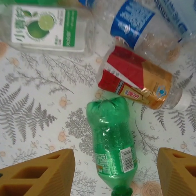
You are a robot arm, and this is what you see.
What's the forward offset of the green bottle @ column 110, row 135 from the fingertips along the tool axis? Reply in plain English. The remaining forward travel before the fingers are even with the green bottle @ column 110, row 135 is 10.1 cm.
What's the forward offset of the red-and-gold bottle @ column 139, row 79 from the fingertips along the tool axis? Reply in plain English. The remaining forward travel before the fingers are even with the red-and-gold bottle @ column 139, row 79 is 12.3 cm.
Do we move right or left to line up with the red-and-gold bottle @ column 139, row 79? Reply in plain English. To bring the tool in line with the red-and-gold bottle @ column 139, row 79, nudge it right.
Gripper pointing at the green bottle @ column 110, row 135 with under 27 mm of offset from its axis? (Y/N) N.
